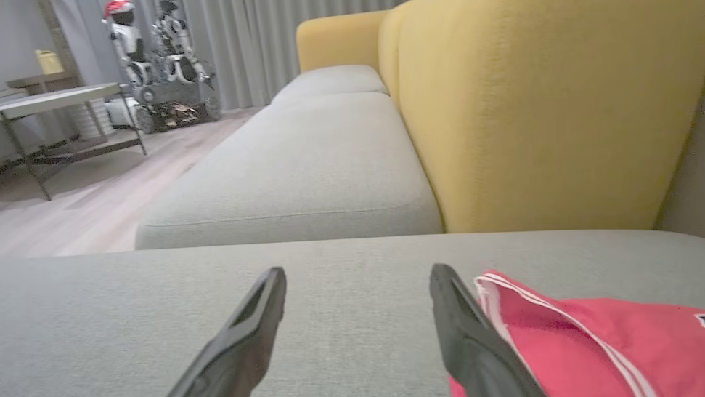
Depth-wise, the low table @ (33, 107) or the jersey @ (613, 365): which comes first?
A: the jersey
B: the low table
A
Depth-wise, pixel (348, 13) or pixel (586, 198): which comes first?
A: pixel (586, 198)
B: pixel (348, 13)
A
Depth-wise, pixel (375, 201) or pixel (590, 345): which comes first?
A: pixel (375, 201)
B: pixel (590, 345)
B
Depth-wise, pixel (429, 84) or pixel (447, 74): which comes first?
A: pixel (429, 84)
B: pixel (447, 74)
B
What's the depth to pixel (686, 100)?
A: 459 millimetres
B: 820 millimetres
C: 1464 millimetres
A
